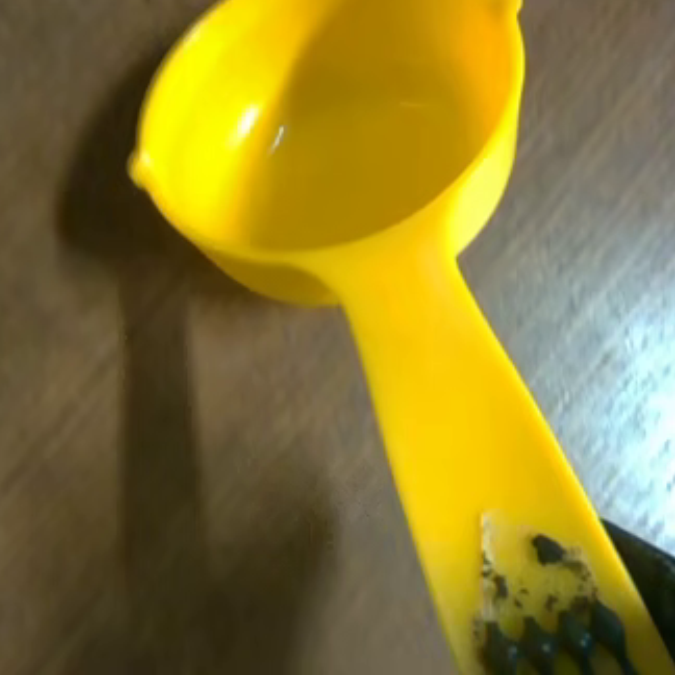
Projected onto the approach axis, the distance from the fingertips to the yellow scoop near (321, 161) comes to 74mm.
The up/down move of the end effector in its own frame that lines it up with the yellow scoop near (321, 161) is 37mm up.
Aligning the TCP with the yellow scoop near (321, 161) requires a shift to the right.
